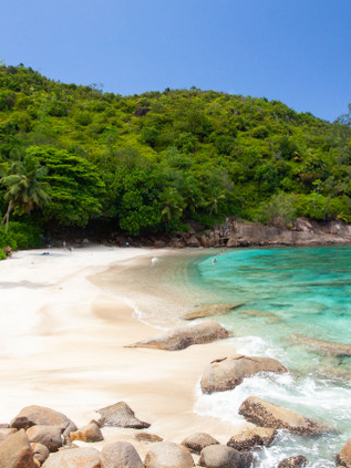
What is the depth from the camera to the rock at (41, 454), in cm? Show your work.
Edges: (40, 443), (40, 466)
Real size across the line of sight ≈ 33.8 cm
Size in the image = 466 - 443 = 23 px
Focal length ≈ 360 px
Depth = focal length × real size / size in the image = 360 × 33.8 / 23 = 529.0 cm
